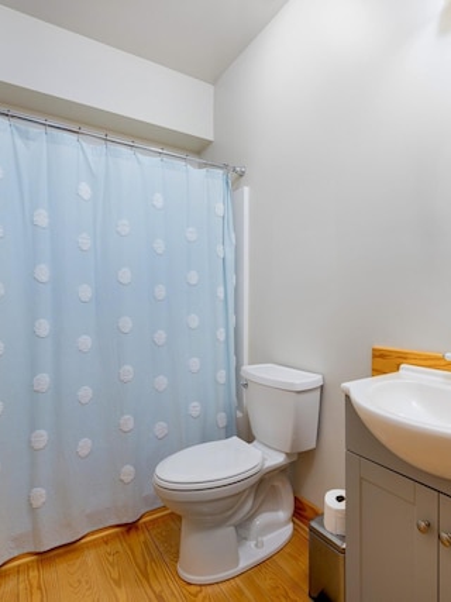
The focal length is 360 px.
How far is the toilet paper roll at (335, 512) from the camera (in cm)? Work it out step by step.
Edge pixels: (334, 488), (334, 535)
Physical size ≈ 15.7 cm
Apparent size = 535 − 488 = 47 px
Depth = focal length × physical size / apparent size = 360 × 15.7 / 47 = 120.3 cm
